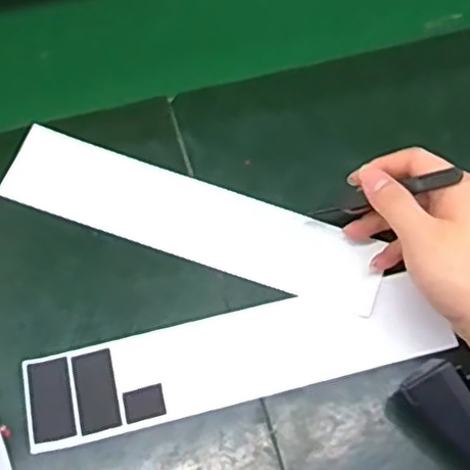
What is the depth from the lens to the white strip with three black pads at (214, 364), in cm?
42.3
